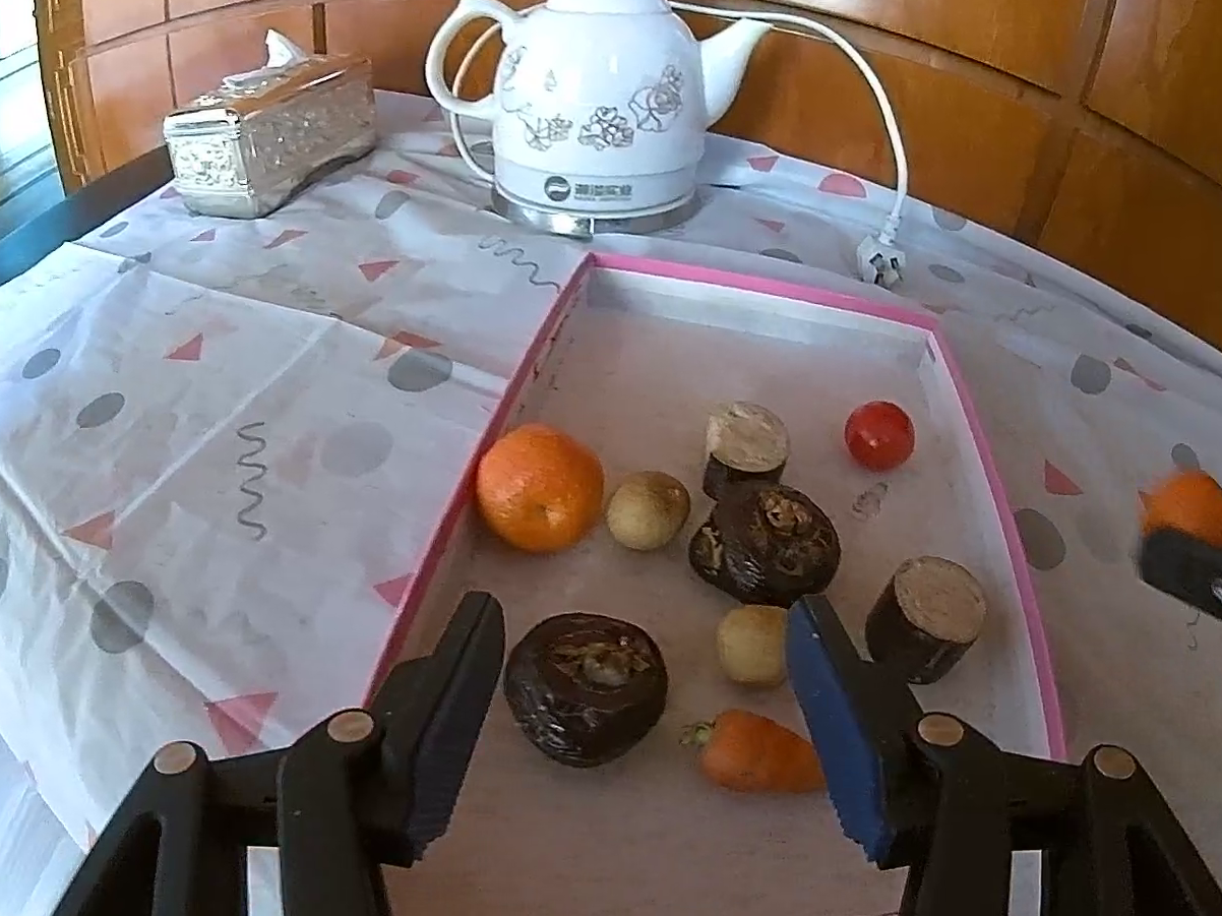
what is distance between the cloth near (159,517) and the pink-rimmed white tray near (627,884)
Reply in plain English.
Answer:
It's about 0.216 metres.
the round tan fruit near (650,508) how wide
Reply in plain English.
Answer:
0.024 metres or so.
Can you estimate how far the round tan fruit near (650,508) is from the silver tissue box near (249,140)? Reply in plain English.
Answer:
Straight line: 0.421 metres.
